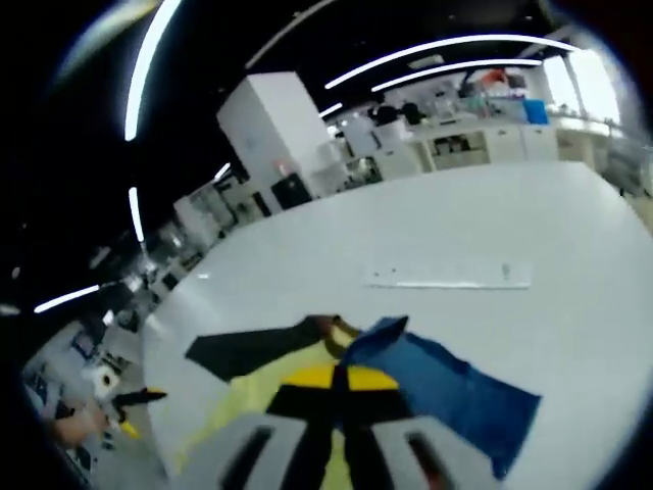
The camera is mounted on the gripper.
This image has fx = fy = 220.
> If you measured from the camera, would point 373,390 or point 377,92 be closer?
point 373,390
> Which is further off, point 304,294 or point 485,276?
point 304,294
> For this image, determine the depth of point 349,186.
approx. 108.6in
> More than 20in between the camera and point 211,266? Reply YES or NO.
YES
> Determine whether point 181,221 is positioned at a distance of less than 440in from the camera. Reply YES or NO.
YES
